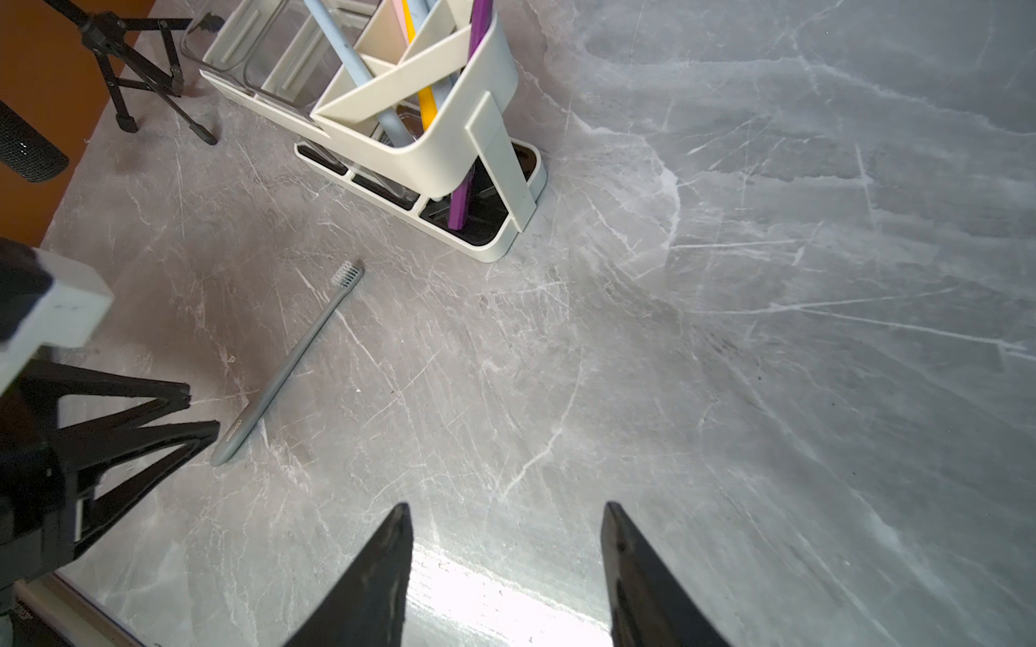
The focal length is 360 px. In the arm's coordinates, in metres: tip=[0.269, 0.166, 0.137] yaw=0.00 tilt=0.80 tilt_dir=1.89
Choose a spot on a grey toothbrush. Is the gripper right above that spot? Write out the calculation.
Grey toothbrush: at (347, 277)
Spot straight below the gripper: (574, 472)
Offset right in the image ≈ -0.174 m
Offset up in the image ≈ 0.130 m
Image right, in the arm's axes = (cos(yaw), sin(yaw)) = (cos(0.00), sin(0.00)) = (1.000, 0.000)
Image up, in the arm's axes = (-sin(yaw), cos(yaw)) = (0.000, 1.000)
Move = offset right · image right + offset up · image up = -0.174 · (1.000, 0.000) + 0.130 · (0.000, 1.000) = (-0.174, 0.130) m
New position = tip + move = (0.269, 0.166) + (-0.174, 0.130) = (0.095, 0.296) m
Length of the move = √((-0.174)² + 0.130²) = 0.217 m
Lined up (within 0.02 m)? 0.217 ≥ 0.02, so no
